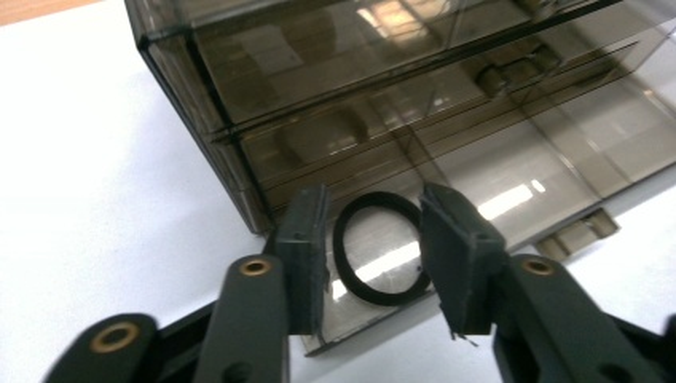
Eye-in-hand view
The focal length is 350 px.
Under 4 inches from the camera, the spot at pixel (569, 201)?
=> No.
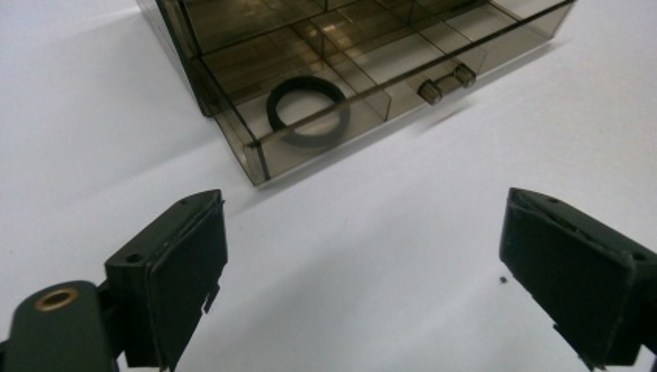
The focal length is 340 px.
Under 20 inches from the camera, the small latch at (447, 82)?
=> Yes.
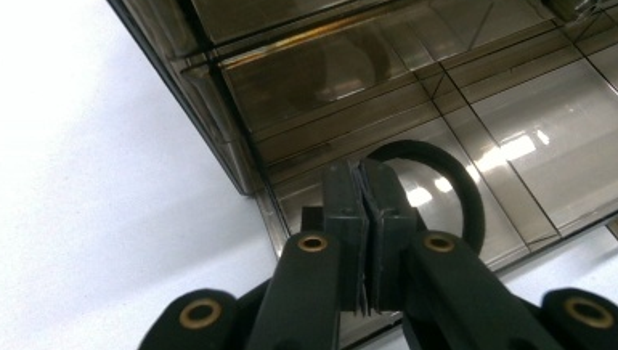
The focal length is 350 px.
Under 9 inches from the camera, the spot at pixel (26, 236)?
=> Yes.
